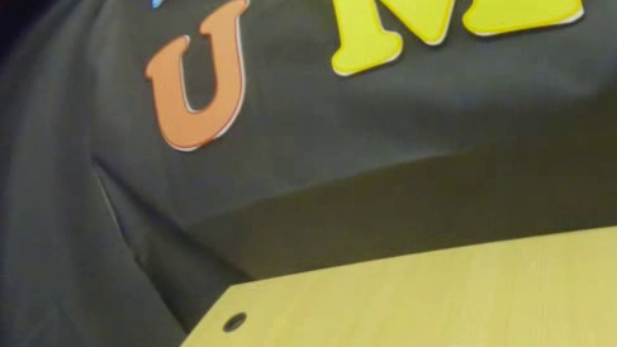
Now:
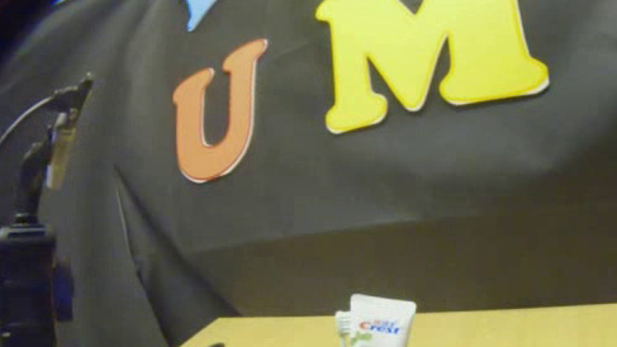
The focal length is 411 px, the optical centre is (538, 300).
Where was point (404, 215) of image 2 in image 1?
[435, 151]
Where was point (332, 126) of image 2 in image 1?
[340, 68]
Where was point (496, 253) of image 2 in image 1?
[536, 182]
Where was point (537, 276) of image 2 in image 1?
[579, 203]
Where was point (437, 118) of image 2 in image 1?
[462, 50]
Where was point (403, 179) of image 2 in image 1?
[430, 113]
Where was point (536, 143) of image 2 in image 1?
[574, 70]
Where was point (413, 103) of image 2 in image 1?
[433, 37]
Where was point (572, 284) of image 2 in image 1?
[613, 208]
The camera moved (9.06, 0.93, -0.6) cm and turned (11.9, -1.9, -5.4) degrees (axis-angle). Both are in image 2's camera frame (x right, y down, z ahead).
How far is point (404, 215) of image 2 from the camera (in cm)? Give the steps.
Same point in image 1: (435, 151)
Lens distortion: too large to triangulate
Depth ≈ 57.9 cm
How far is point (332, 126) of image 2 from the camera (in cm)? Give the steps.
Same point in image 1: (340, 68)
Lens distortion: too large to triangulate
Depth ≈ 53.4 cm
